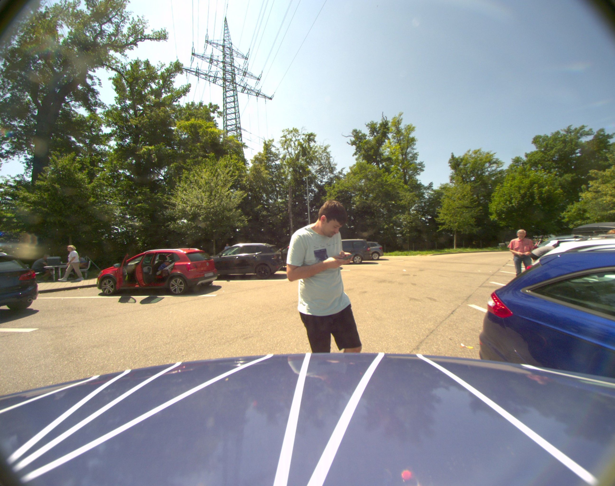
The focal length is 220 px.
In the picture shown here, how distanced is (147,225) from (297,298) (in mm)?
23113

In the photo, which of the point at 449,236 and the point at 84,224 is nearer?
the point at 84,224

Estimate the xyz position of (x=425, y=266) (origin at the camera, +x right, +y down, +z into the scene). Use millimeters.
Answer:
(7207, 1296, 13334)

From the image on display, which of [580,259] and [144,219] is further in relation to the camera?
[144,219]

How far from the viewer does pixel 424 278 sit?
30.7 ft

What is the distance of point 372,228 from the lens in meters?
30.4

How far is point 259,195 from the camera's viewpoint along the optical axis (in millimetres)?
24157

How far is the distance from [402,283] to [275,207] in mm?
18651

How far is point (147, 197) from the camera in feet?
68.3

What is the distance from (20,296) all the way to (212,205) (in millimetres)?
10735

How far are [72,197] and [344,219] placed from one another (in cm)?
2261

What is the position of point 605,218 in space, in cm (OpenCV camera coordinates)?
(1919, -174, 1398)

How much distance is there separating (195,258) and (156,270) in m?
1.27

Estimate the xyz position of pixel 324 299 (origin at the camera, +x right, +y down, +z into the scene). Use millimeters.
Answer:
(121, 421, 1691)

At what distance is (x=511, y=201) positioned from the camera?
25110 millimetres

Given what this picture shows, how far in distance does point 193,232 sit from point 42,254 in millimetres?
10953

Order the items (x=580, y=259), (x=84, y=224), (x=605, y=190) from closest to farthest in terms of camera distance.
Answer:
1. (x=580, y=259)
2. (x=84, y=224)
3. (x=605, y=190)

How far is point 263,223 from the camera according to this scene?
23.0 meters

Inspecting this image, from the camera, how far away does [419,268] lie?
12.4m

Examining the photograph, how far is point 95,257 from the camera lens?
1804cm

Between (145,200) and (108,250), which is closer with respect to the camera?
(108,250)

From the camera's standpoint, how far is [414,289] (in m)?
7.20

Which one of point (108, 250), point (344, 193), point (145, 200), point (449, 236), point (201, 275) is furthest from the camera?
point (449, 236)
